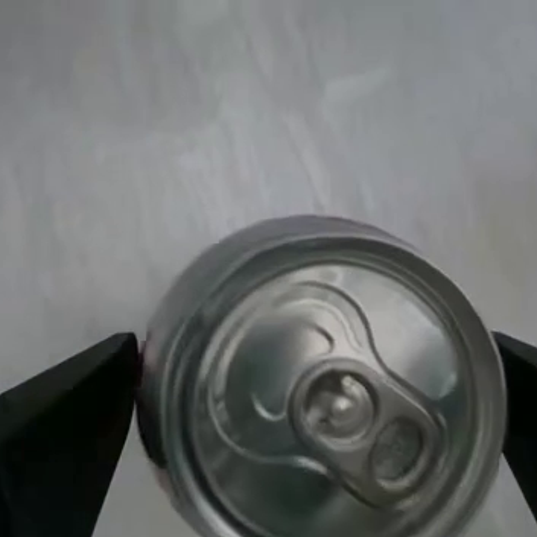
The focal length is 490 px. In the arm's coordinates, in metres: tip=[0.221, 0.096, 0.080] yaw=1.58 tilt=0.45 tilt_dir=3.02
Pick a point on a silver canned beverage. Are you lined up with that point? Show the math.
Silver canned beverage: at (323, 379)
Going straight down, the gripper lands at: (315, 356)
Gap right in the image ≈ -0.003 m
Gap up in the image ≈ -0.002 m
Image right, in the arm's axes = (cos(yaw), sin(yaw)) = (cos(1.58), sin(1.58)) = (-0.009, 1.000)
Image up, in the arm's axes = (-sin(yaw), cos(yaw)) = (-1.000, -0.009)
Move = gap right × image right + gap up × image up = -0.003 × (-0.009, 1.000) + (-0.002) × (-1.000, -0.009) = (0.002, -0.003) m
Goal = tip + move = (0.221, 0.096) + (0.002, -0.003) = (0.223, 0.093) m
Distance to move = √(0.002² + (-0.003)²) = 0.004 m
Lined up (within 0.02 m)? 0.004 < 0.02, so yes
